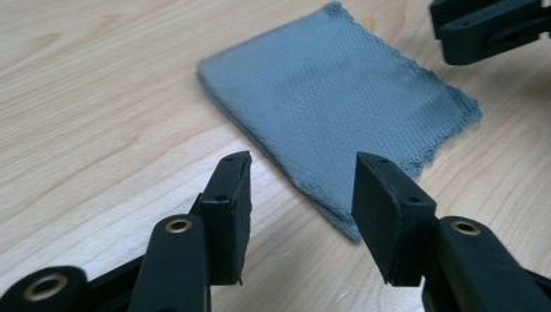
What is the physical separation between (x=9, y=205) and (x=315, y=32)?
19.0 centimetres

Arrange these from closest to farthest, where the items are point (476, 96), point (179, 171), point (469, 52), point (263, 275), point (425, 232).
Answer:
1. point (425, 232)
2. point (263, 275)
3. point (179, 171)
4. point (469, 52)
5. point (476, 96)

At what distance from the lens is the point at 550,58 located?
221 mm

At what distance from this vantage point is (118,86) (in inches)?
6.29

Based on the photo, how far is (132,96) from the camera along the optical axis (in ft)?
0.516

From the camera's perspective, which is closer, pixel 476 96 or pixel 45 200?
pixel 45 200

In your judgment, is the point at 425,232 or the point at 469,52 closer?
the point at 425,232

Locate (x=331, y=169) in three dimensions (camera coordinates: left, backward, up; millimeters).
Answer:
(-26, -143, -7)

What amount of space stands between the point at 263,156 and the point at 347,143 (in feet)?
0.145

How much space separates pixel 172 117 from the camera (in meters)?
0.153

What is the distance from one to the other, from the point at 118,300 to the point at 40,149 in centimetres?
11.1

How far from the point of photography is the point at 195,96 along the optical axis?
163 millimetres

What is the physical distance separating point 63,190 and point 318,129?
0.396 ft

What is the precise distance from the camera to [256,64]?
18.1 centimetres

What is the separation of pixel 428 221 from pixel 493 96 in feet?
0.553

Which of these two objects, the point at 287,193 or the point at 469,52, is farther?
the point at 469,52

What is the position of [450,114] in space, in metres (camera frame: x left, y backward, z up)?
(-0.100, -0.172, 0.024)

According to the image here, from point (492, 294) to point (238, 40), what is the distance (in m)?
0.182

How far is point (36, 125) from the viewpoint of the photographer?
14.1 cm

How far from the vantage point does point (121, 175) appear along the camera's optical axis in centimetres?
13.2

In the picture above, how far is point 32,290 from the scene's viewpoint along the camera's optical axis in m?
0.052

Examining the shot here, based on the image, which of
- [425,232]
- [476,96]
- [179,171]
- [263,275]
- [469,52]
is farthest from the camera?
[476,96]

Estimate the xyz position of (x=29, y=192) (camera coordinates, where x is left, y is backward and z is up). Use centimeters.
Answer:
(10.3, -12.3, -1.5)
